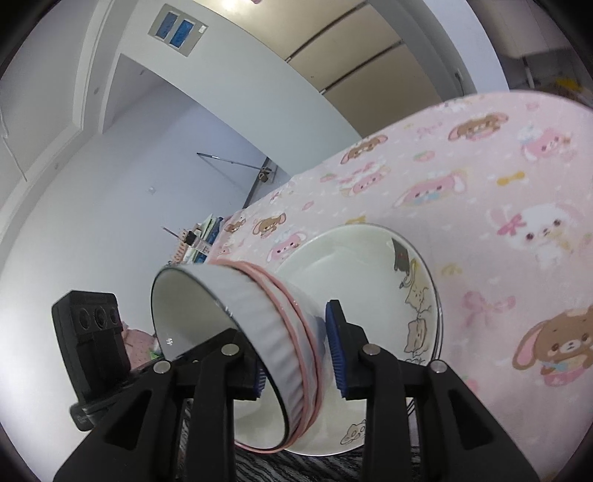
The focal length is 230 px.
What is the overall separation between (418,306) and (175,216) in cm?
281.4

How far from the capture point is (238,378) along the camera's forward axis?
0.222 feet

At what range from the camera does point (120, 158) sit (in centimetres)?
203.1

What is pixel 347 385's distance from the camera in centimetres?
6.4

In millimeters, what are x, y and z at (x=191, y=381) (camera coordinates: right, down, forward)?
(-37, 47, 64)

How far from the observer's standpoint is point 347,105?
98.6 cm

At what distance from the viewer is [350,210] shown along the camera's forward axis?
0.992 feet

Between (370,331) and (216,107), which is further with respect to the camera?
(216,107)

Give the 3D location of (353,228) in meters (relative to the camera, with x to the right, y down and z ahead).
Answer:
(0.055, -0.018, 0.210)

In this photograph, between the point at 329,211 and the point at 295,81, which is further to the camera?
the point at 295,81

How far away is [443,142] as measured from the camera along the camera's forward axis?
22.8 cm

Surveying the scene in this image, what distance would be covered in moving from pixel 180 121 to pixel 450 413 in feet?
12.222

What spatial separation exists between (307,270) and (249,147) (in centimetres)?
376.4

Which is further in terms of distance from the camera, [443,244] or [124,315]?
[124,315]

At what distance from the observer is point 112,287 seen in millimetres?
1763

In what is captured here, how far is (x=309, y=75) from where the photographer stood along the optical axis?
892 mm

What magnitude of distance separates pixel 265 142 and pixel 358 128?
103.7cm

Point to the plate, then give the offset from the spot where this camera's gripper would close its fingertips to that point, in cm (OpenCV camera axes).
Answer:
(371,260), offset (6.4, -2.6, 5.8)
